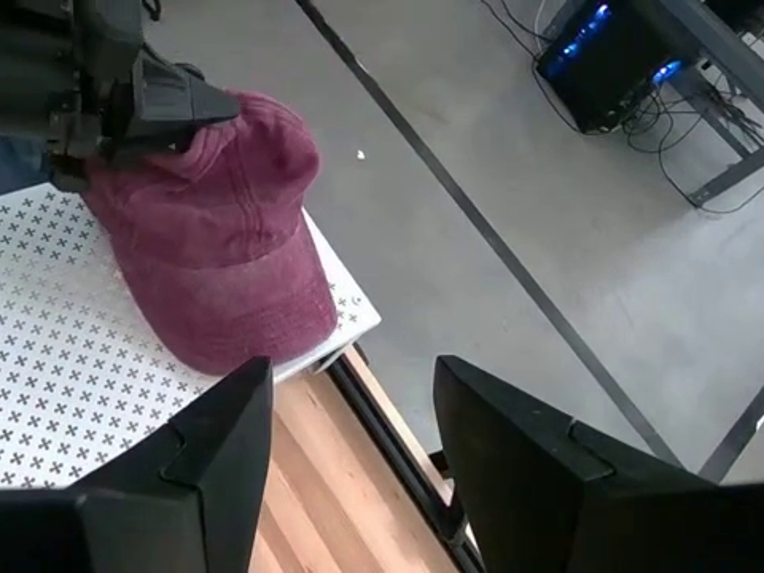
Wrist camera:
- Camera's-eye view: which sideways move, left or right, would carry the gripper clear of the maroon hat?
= right
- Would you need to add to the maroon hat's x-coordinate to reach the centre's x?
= yes
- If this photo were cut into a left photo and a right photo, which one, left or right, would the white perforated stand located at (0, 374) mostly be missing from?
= right
